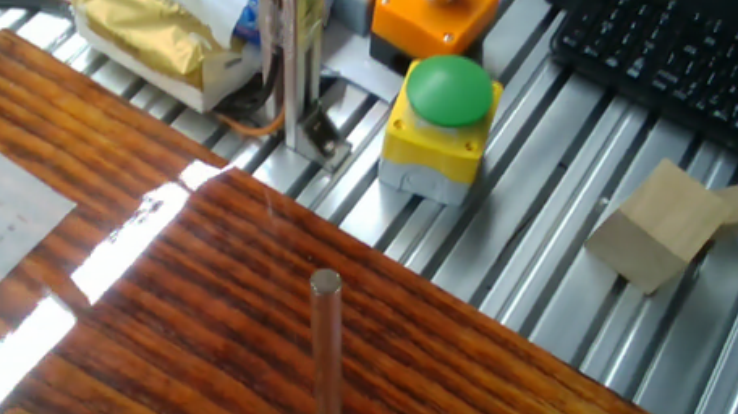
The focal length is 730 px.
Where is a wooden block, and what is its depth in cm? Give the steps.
Position in the image: (669, 220)
Opposite edges: (619, 271), (700, 185)
Size in the image = √((700 - 619)² + (271 - 185)²) = 118 px
True size ≈ 8.0 cm
Distance from the camera = focal length · true size / size in the image = 730 · 8.0 / 118 = 49.5 cm
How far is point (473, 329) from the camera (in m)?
0.512
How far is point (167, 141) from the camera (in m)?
0.567
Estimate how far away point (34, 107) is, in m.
0.573
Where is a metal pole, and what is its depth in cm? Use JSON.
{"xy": [293, 44], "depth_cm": 47.2}
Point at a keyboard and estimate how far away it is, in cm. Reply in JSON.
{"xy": [695, 52], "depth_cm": 62.0}
